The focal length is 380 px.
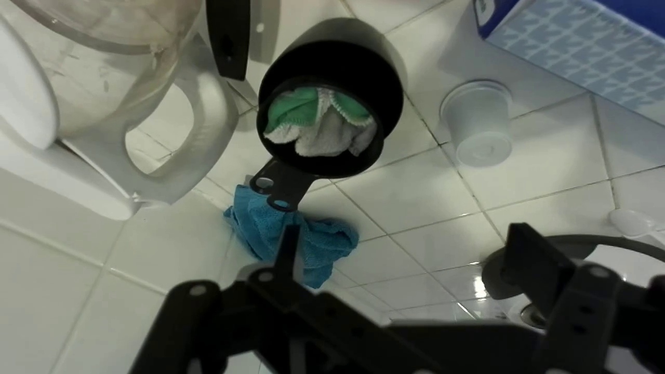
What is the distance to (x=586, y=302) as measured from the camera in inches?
3.70

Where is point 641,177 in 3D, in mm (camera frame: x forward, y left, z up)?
(334, -269, 11)

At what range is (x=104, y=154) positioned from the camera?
17.2cm

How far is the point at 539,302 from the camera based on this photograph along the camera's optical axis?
0.135 meters

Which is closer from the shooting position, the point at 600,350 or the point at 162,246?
the point at 600,350

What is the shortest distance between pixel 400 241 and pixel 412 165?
5.63 inches

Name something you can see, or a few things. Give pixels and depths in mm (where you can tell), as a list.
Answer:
- black cup (325,59): 214 mm
- white handle (208,129): 255 mm
- blue cloth (316,241): 428 mm
- small clear cup (478,125)

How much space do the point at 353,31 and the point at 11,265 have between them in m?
0.291

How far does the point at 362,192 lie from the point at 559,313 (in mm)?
310

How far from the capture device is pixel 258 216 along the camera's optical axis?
415mm

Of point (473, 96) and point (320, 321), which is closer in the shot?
point (320, 321)

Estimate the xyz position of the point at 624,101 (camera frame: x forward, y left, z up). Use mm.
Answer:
(217, -165, 50)

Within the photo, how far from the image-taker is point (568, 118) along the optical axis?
29.3cm

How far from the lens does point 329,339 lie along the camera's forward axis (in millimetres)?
83

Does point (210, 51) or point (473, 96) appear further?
point (473, 96)

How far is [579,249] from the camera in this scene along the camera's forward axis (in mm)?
418

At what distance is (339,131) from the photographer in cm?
24.8

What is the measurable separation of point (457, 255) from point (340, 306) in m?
0.420
